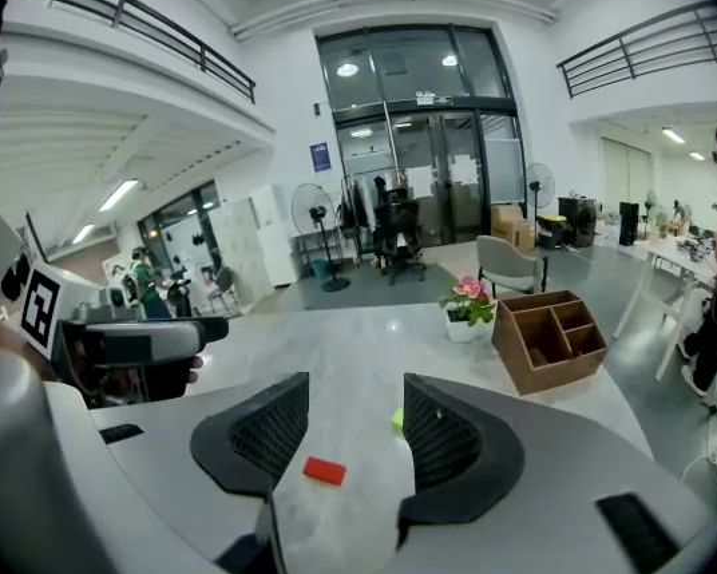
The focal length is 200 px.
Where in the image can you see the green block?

397,418

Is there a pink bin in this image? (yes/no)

no

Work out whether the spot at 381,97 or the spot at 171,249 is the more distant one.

the spot at 171,249

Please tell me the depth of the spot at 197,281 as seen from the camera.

approx. 12 feet

